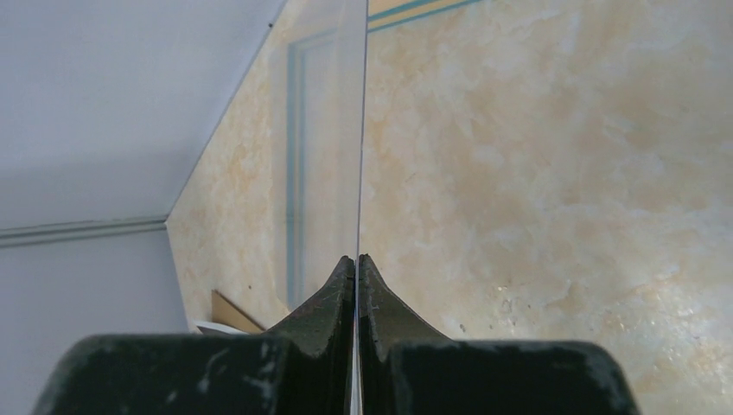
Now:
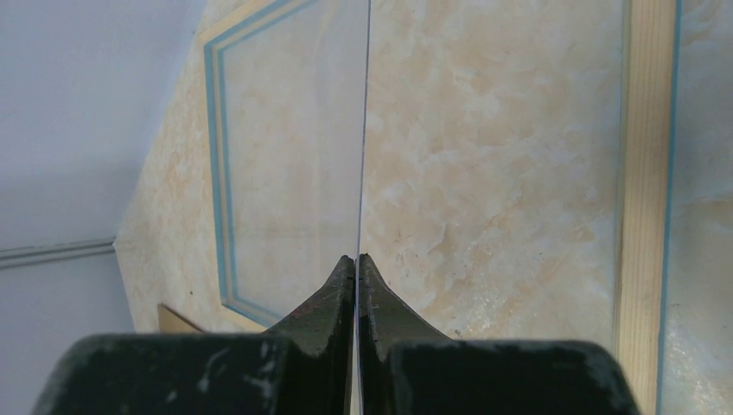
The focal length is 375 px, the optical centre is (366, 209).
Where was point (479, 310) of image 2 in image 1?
hidden
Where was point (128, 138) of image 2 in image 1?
[191, 125]
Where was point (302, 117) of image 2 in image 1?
[399, 136]
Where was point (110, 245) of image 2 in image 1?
[162, 223]
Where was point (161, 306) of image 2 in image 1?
[215, 292]
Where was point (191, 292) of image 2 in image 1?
[250, 286]
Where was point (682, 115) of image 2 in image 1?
out of view
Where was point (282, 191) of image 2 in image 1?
[366, 208]
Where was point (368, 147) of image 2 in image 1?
[480, 182]
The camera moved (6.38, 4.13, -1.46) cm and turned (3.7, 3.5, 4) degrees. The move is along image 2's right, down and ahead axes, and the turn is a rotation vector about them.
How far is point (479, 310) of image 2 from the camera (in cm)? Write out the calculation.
Same point in image 1: hidden, so can't triangulate
Depth ≈ 23.8 cm
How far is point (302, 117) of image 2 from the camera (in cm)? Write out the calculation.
Same point in image 1: (399, 136)
Lens distortion: small
Corrected for the turn = (399, 136) rotated by (-3.7, -3.5, -4) degrees = (372, 160)
Disparity in x = 372 − 302 = 70 px
Pixels from centre = 372 − 366 = 6 px
Depth = (focal length × move right − pixels from centre × move ahead) / disparity = (375 × 6.38 − 6 × (-1.46)) / 70 = (2392.5 − (-8.76)) / 70 = 2401.26 / 70 = 34.3 cm
